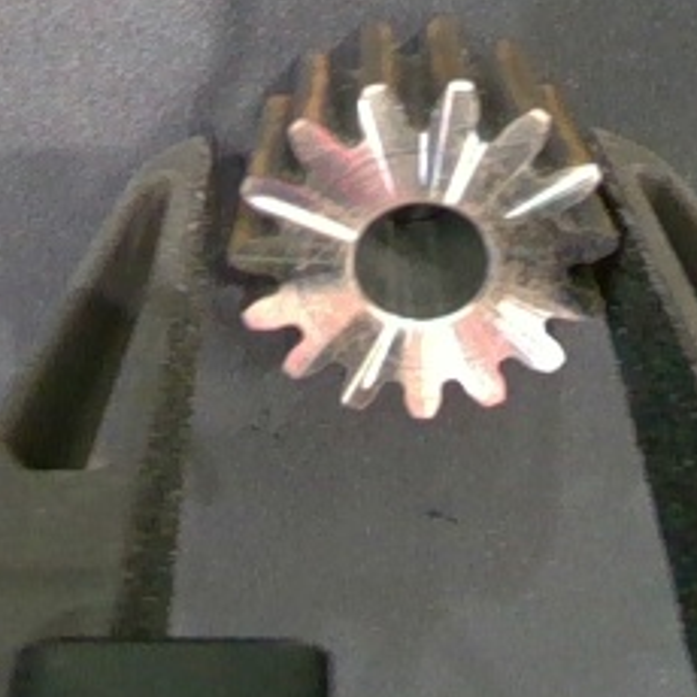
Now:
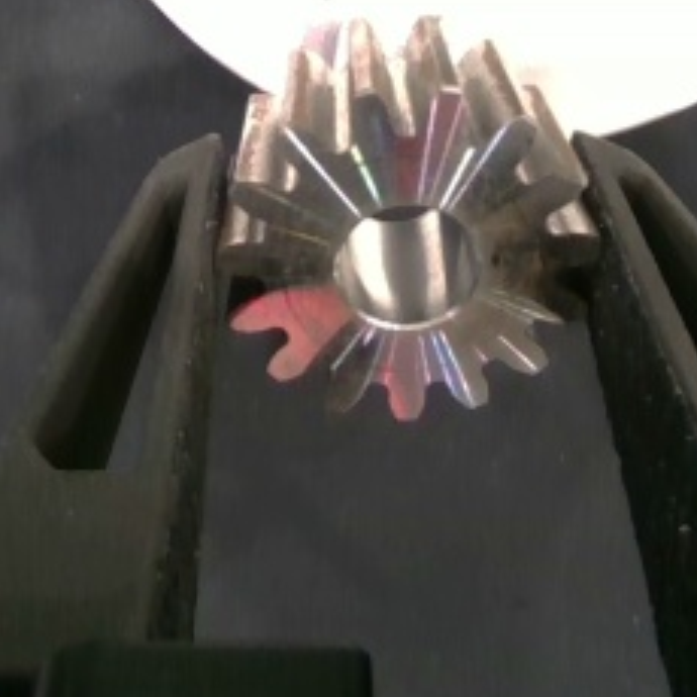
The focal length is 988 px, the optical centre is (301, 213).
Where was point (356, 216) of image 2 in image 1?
moved
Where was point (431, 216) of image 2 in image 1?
moved
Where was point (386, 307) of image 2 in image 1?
moved
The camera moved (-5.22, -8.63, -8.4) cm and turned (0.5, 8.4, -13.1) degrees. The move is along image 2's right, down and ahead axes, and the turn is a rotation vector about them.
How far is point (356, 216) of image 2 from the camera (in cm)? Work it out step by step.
In image 1: it moved, so can't triangulate
Depth by eye ~ 10.7 cm
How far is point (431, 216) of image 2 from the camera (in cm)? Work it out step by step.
In image 1: it moved, so can't triangulate
Depth by eye ~ 11.0 cm
